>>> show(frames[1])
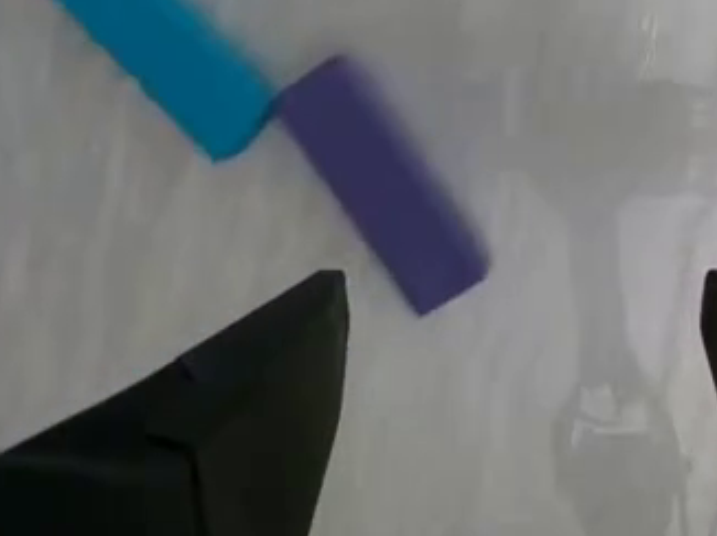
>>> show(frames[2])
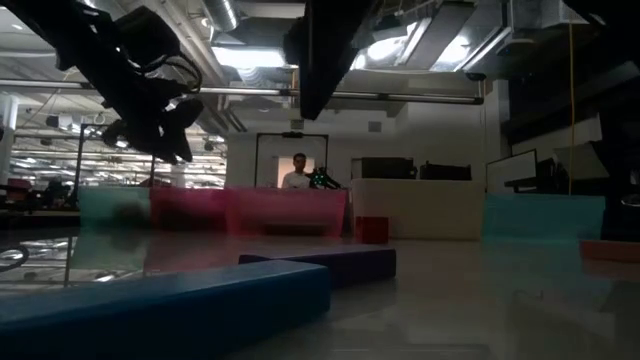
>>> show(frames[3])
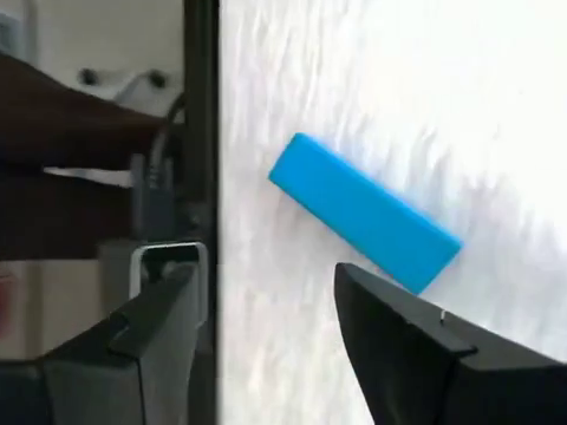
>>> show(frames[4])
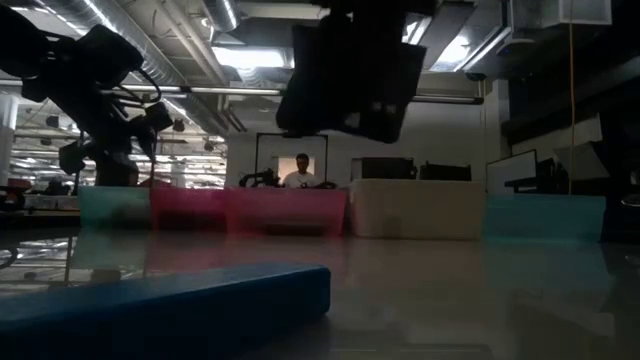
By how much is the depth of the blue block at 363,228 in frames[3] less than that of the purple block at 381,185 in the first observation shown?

2 inches

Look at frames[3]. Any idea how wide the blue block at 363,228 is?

1 inch

